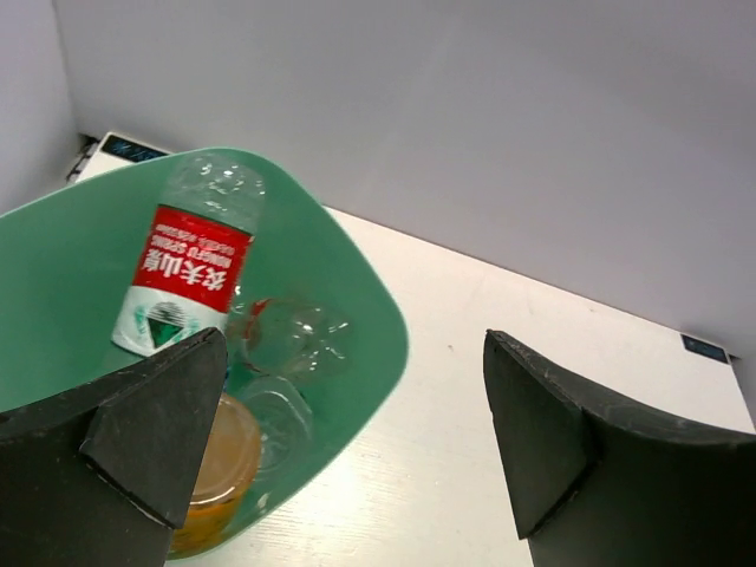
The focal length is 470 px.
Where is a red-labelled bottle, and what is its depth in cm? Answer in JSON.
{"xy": [190, 266], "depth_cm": 26.9}
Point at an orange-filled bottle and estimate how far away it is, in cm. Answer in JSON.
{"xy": [217, 470], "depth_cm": 22.1}
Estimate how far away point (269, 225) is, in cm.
35.2
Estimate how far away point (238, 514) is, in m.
0.23
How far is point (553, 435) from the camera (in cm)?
9.2
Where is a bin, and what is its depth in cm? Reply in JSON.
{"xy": [382, 310], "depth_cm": 30.7}
